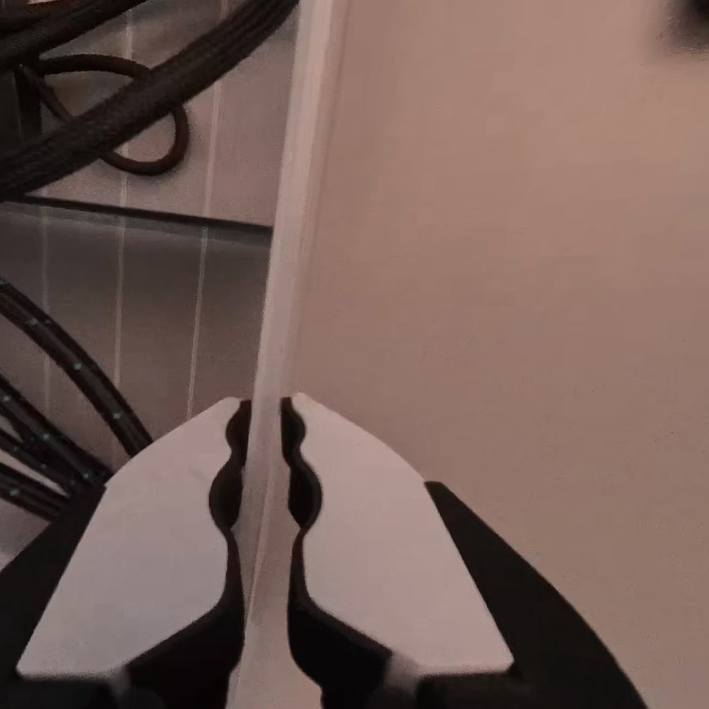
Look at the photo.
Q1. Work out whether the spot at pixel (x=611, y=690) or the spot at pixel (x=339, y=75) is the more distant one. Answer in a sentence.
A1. The spot at pixel (x=339, y=75) is further away.

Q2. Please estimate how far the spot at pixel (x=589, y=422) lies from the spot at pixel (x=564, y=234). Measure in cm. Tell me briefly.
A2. Just about 6.7 centimetres.

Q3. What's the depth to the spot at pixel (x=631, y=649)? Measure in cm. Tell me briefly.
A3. 20.5 centimetres.

